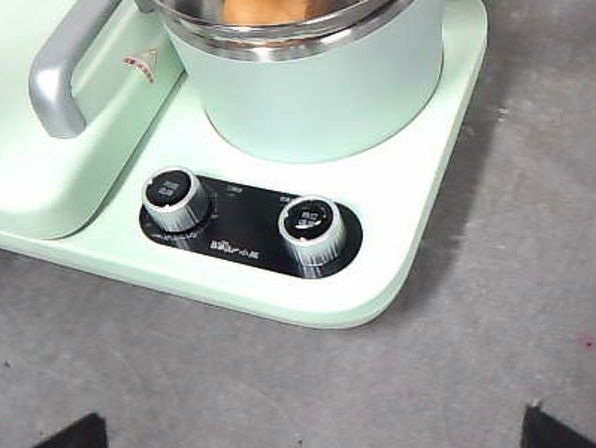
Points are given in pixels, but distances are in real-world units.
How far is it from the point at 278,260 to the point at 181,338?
0.305ft

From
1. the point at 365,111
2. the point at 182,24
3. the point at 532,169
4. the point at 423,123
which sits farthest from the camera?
the point at 532,169

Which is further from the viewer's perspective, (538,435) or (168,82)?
(168,82)

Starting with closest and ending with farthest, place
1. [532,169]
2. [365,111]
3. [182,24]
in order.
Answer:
1. [182,24]
2. [365,111]
3. [532,169]

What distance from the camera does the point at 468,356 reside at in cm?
36.7

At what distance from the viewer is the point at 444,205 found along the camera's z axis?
0.427m

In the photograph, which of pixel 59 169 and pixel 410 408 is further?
pixel 59 169

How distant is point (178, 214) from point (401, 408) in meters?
0.162

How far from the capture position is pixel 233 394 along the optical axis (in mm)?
382

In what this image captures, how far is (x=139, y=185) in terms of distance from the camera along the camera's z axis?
1.353ft

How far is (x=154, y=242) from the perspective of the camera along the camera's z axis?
1.266 ft

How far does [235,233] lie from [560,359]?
19.0cm

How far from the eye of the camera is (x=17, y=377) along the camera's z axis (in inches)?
16.48

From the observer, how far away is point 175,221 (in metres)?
0.379

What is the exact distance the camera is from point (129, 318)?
16.79 inches

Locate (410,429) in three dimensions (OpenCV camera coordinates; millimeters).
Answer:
(59, 109, 350)

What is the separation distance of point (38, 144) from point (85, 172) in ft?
0.116

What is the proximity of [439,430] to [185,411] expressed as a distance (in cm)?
14.4

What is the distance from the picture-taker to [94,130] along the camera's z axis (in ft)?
1.317

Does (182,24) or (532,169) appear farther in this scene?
(532,169)

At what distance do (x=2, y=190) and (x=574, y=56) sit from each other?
382 millimetres

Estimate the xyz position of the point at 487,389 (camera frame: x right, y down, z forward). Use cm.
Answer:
(10.2, 8.9, 35.4)

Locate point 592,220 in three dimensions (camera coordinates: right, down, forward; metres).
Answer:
(0.175, -0.002, 0.399)
